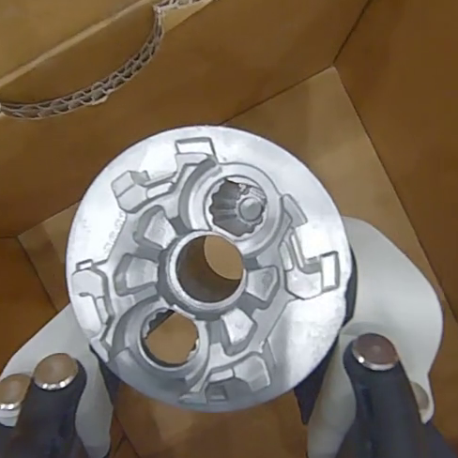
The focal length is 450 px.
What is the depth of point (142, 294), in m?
0.090
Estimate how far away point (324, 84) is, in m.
0.264
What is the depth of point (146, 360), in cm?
9.0
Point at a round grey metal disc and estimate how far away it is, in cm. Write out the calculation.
Pixel: (175, 190)
Endpoints: (69, 233), (345, 302)
Size in pixels = √((345 - 69)² + (302 - 233)²) = 284 px
Actual size ≈ 5.7 cm
Distance = focal length · actual size / size in pixels = 450 · 5.7 / 284 = 9.0 cm
